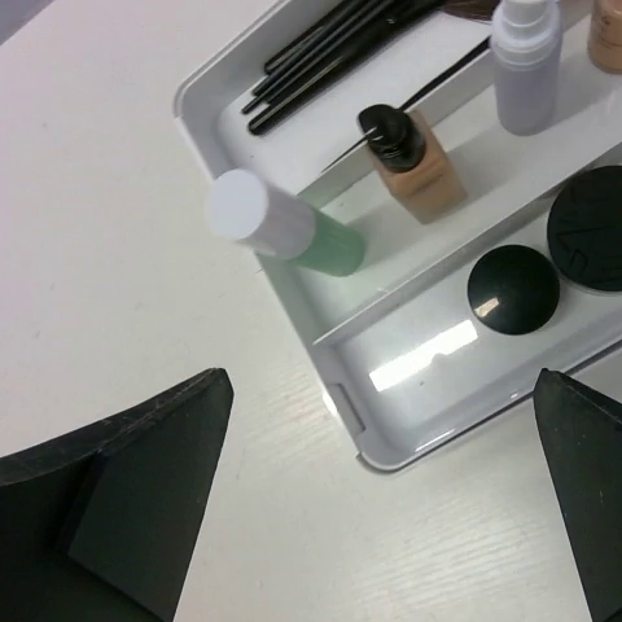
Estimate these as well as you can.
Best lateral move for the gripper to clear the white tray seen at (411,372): left.
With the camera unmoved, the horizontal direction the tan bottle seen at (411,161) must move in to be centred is left.
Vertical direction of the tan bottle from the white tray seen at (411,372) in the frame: up
